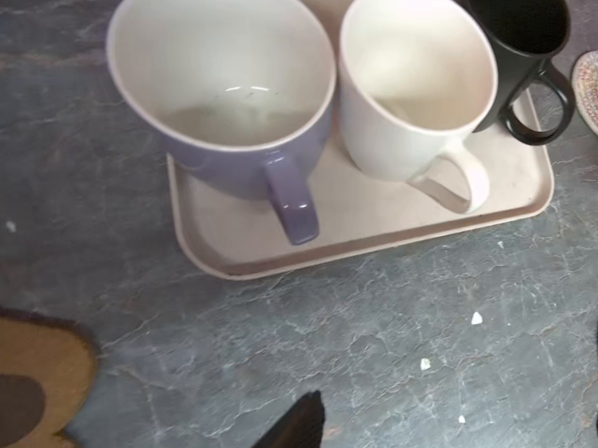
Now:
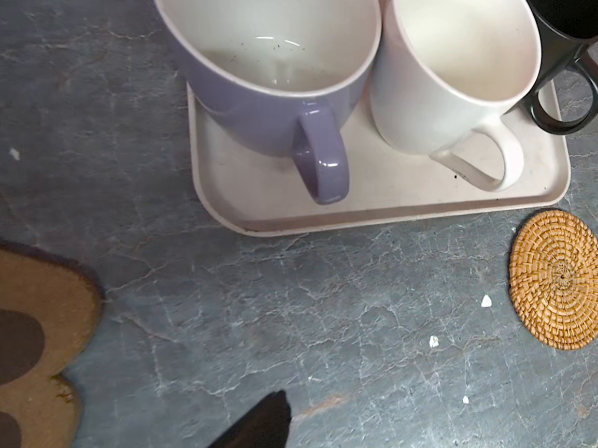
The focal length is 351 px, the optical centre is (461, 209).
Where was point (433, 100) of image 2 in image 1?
[393, 134]
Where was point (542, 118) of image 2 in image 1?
[519, 131]
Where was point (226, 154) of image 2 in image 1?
[207, 203]
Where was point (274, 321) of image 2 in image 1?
[264, 360]
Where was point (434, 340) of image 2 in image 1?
[425, 362]
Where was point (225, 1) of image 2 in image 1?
[193, 61]
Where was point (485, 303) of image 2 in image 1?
[476, 320]
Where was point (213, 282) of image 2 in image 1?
[203, 327]
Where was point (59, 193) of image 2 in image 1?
[53, 258]
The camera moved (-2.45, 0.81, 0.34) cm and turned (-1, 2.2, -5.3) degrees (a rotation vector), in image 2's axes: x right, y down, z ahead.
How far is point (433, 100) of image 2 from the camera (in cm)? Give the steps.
Same point in image 1: (393, 134)
Lens distortion: small, but non-square pixels can throw off triangulation
Depth by eye ≈ 16.6 cm
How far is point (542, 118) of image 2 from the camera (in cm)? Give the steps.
Same point in image 1: (519, 131)
Lens distortion: small, but non-square pixels can throw off triangulation
Depth by eye ≈ 29.1 cm
